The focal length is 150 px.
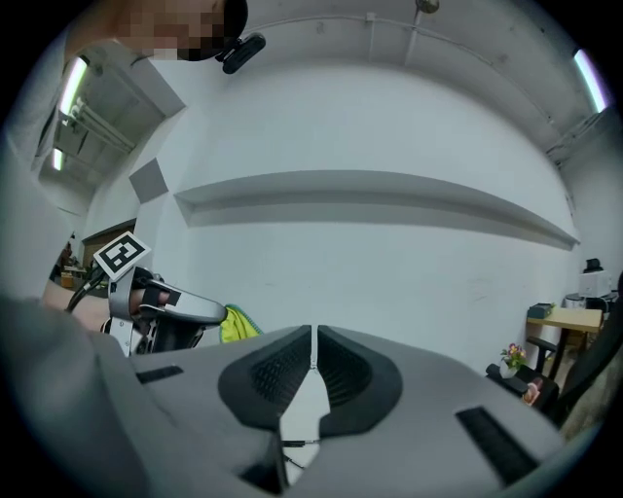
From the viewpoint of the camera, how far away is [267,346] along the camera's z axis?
0.07 m

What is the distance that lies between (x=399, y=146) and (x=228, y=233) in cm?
90.0

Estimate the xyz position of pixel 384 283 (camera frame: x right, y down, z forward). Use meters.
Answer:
(0.292, 0.133, 0.577)

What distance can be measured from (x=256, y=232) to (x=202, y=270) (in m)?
0.37

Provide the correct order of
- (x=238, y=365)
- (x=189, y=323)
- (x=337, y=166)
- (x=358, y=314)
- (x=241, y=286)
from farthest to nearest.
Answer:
(x=241, y=286), (x=358, y=314), (x=337, y=166), (x=189, y=323), (x=238, y=365)

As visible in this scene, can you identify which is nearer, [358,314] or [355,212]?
[358,314]

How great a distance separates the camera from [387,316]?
1.809 feet

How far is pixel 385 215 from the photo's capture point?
0.62 m

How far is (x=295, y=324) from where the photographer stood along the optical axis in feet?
1.91

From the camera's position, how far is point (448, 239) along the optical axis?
0.57m

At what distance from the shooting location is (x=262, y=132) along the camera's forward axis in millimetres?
584

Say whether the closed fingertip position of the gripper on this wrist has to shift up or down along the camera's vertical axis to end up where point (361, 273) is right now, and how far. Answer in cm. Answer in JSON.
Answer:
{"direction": "down", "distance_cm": 3.8}

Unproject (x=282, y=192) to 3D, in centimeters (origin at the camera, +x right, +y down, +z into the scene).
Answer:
(-15.3, -28.9, 67.3)

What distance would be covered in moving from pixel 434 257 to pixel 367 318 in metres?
0.42

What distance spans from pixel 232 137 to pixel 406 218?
97.7cm

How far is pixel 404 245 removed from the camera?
59.4cm

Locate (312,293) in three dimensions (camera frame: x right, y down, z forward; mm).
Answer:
(-6, 172, 598)

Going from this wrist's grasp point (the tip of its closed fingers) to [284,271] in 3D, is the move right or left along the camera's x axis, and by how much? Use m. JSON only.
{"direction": "left", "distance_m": 0.121}

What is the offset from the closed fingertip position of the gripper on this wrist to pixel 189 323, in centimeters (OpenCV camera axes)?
(-14.4, 3.4, 2.9)

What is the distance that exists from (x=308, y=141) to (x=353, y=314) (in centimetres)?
75.5

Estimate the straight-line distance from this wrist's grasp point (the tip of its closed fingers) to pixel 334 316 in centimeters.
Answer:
52.0

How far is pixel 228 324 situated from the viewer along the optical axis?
0.537 feet

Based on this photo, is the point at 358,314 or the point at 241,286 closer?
the point at 358,314

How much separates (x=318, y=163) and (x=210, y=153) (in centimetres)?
61.1

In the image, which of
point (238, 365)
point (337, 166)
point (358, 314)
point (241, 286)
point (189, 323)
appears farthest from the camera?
point (241, 286)

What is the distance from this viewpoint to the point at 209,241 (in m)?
0.69
